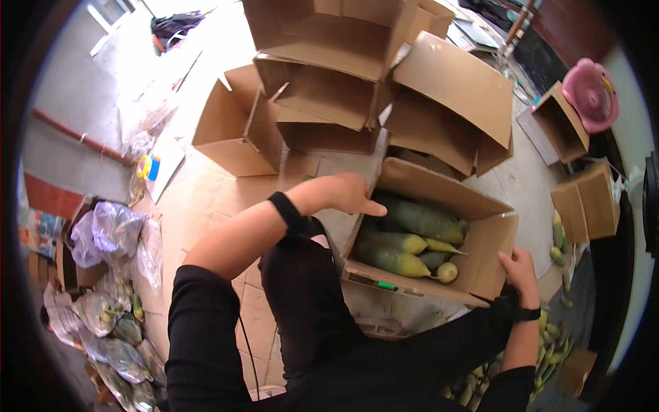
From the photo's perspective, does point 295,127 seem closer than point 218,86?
No

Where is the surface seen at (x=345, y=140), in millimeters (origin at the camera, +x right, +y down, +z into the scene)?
(24, -264, 832)

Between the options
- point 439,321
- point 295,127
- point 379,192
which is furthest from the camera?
point 295,127

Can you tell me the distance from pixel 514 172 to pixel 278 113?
3.581 ft

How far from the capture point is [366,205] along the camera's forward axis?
1.070ft

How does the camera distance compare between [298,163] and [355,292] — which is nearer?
[355,292]

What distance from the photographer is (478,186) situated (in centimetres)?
73.7

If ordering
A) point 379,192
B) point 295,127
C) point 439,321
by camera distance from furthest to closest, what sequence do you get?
point 295,127
point 439,321
point 379,192

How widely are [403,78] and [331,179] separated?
308 millimetres

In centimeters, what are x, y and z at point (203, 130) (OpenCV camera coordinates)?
(-44.4, -24.6, 55.5)

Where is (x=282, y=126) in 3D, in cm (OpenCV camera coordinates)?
(-25.1, -35.1, 86.6)

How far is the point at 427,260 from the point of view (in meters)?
0.504

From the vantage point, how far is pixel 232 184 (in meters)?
0.821

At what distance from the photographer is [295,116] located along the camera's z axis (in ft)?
2.002

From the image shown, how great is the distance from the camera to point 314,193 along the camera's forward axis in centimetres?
26.8

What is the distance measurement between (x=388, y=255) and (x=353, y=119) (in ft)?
1.315

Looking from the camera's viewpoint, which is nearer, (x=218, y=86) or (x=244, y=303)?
(x=218, y=86)

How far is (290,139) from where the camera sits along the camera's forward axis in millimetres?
849

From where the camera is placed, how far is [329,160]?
81.9cm

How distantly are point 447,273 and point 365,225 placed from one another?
0.828 feet

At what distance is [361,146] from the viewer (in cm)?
82.2

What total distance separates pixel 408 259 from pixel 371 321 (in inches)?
15.19

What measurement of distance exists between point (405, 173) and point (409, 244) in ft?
0.602
